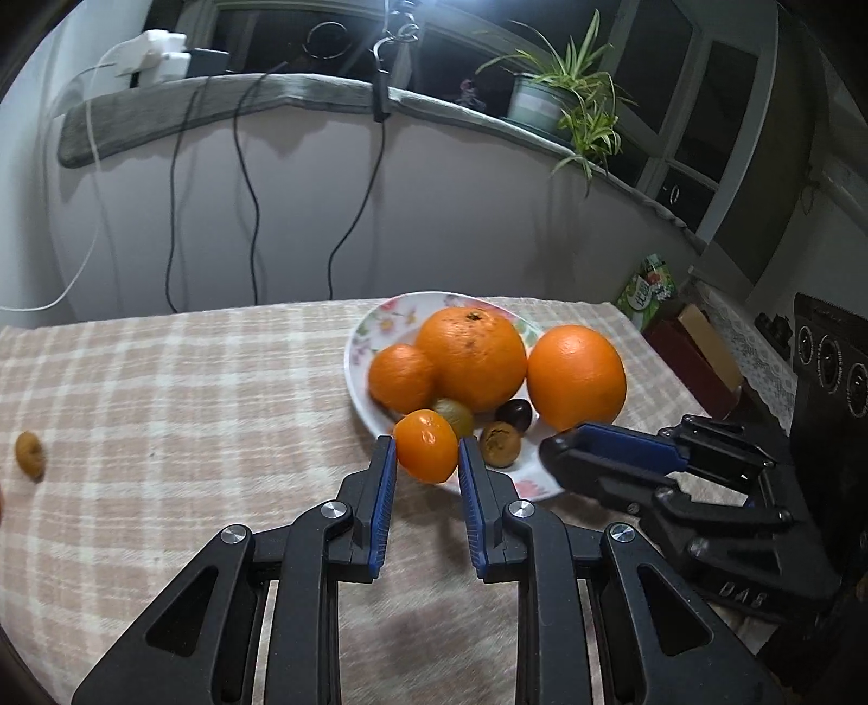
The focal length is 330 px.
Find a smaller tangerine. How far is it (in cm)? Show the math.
Location: (426, 441)
Edge pixels: (418, 410), (435, 483)
Apparent size = sqrt((435 - 418)^2 + (483 - 410)^2) = 75 px
Actual size: about 2.8 cm
Distance = focal length * actual size / apparent size = 330 * 2.8 / 75 = 12.3 cm
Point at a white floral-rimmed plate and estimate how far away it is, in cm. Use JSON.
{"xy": [396, 321], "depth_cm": 23.6}
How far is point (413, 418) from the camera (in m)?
0.122
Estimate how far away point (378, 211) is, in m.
0.413
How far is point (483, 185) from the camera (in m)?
0.435
